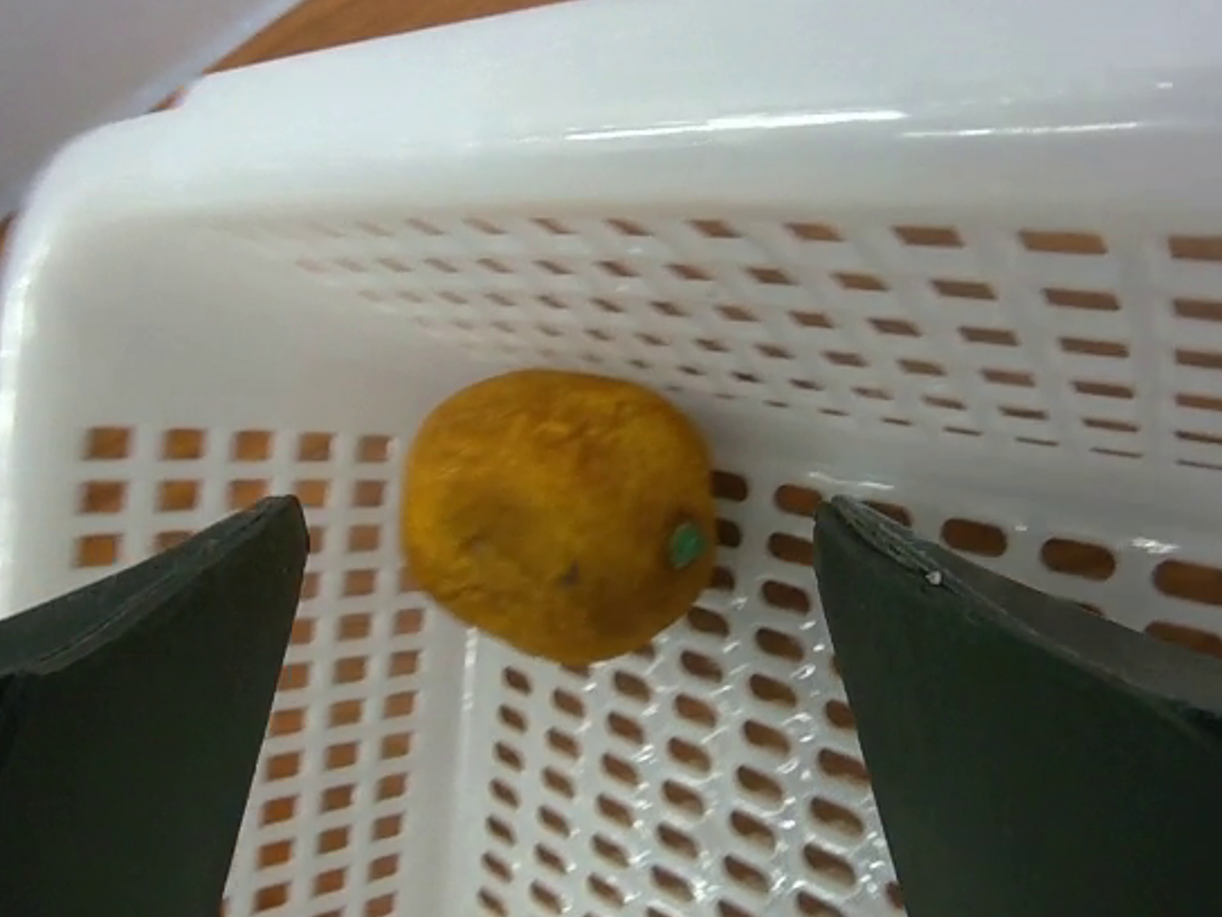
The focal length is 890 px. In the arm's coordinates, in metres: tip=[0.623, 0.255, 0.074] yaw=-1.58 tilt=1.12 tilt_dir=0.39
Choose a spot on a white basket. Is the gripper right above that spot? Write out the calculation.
White basket: at (915, 205)
Spot straight below the gripper: (556, 515)
Error right in the picture ≈ 0.075 m
Error up in the picture ≈ 0.026 m
Picture right, in the arm's axes = (cos(yaw), sin(yaw)) = (cos(-1.58), sin(-1.58)) = (-0.009, -1.000)
Picture up, in the arm's axes = (-sin(yaw), cos(yaw)) = (1.000, -0.009)
Move = error right × picture right + error up × picture up = 0.075 × (-0.009, -1.000) + 0.026 × (1.000, -0.009) = (0.025, -0.075) m
New position = tip + move = (0.623, 0.255) + (0.025, -0.075) = (0.648, 0.180) m
Length of the move = √(0.025² + (-0.075)²) = 0.079 m
Lined up (within 0.02 m)? 0.079 ≥ 0.02, so no
